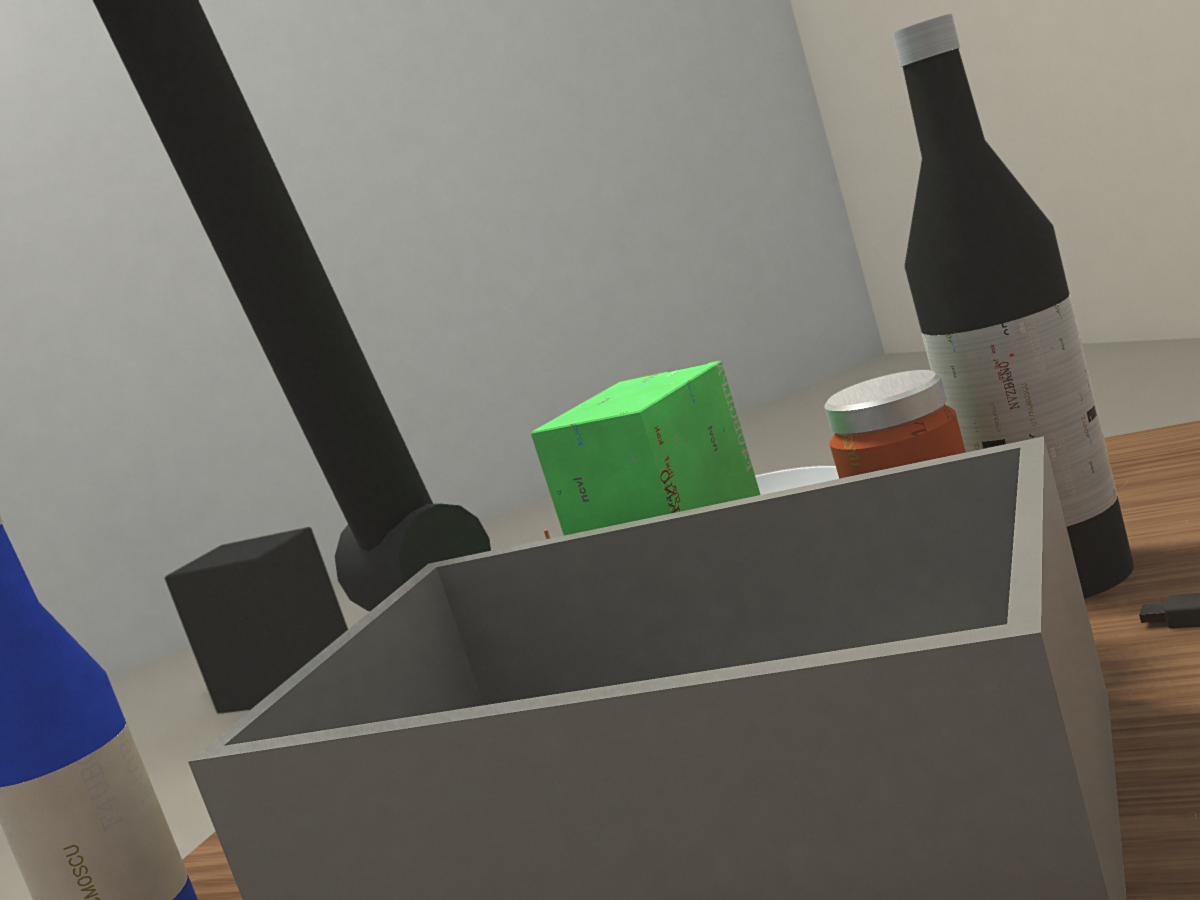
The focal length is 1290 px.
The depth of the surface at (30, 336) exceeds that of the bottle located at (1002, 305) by 9.7 ft.
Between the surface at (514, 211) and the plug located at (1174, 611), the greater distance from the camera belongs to the surface at (514, 211).
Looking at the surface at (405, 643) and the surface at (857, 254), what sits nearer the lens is the surface at (405, 643).
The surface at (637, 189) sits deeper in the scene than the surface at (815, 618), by 12.6 ft.
